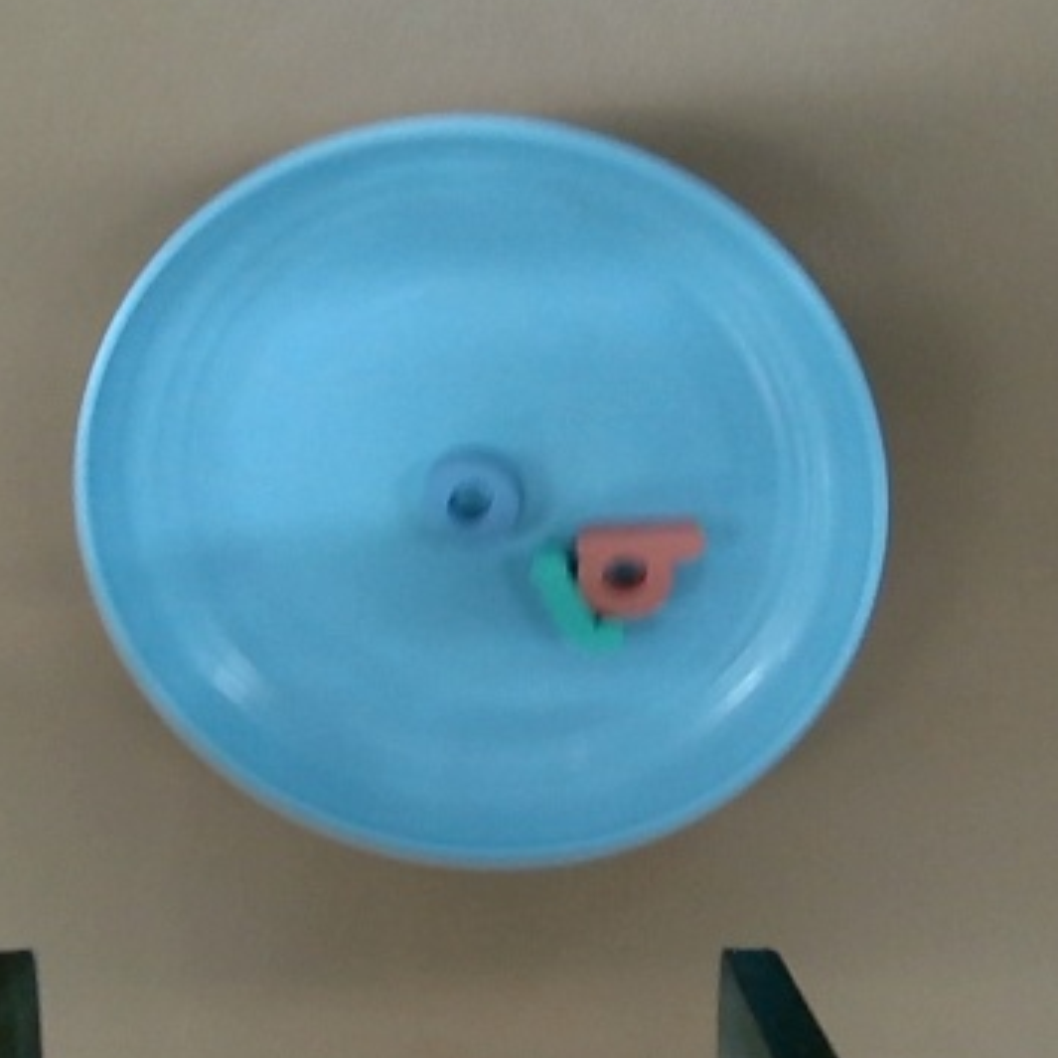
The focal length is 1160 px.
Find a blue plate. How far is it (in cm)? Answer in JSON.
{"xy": [517, 302], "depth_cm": 27.3}
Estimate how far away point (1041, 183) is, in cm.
25.6
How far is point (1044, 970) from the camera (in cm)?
34.6
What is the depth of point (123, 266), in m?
0.283
